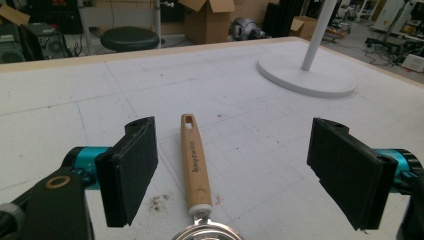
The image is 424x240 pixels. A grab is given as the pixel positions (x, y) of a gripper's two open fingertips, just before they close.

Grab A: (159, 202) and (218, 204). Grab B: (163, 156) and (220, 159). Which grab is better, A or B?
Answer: B

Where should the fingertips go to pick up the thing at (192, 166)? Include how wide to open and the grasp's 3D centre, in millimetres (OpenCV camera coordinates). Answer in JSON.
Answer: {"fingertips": [[172, 164], [213, 161]], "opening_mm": 45, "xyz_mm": [-20, 46, 233]}

